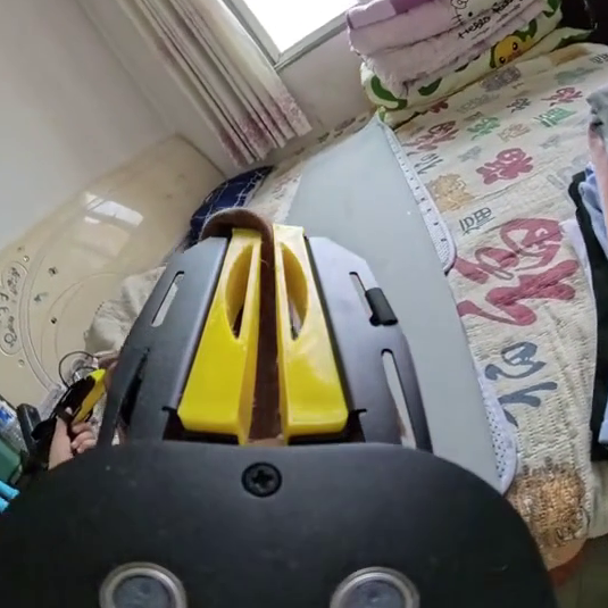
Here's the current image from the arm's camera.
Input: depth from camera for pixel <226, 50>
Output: 2.13 metres
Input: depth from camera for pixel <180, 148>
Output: 2.87 metres
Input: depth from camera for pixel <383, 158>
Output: 1.47 metres
